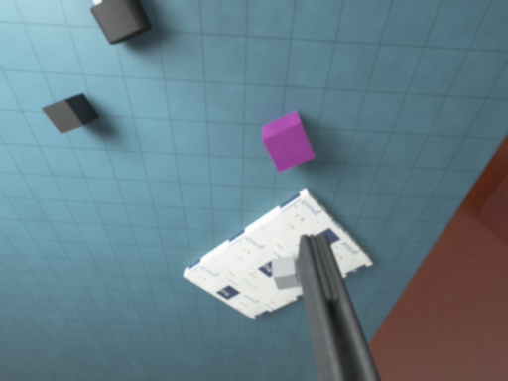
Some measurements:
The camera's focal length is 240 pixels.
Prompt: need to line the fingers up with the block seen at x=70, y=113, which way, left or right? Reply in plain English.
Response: Compared with the jaws, the block seen at x=70, y=113 is off to the left.

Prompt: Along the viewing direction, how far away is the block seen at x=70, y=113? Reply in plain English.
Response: The block seen at x=70, y=113 sits 9.0 in from the camera.

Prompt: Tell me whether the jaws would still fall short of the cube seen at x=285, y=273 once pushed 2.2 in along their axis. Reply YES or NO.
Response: YES

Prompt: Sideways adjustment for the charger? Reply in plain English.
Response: Seen from the wrist camera, the charger is offset from the fingertips by 5.3 in left.

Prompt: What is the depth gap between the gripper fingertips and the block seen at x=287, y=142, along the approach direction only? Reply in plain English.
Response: The forward offset of the block seen at x=287, y=142 from the gripper's fingertips along the tool axis is 5.3 in.

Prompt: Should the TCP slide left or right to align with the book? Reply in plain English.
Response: From the hand's current position, the book is to the left.

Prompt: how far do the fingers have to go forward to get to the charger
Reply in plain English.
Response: In the pointing direction, the distance still to close between the jaws and the charger is 6.1 in.

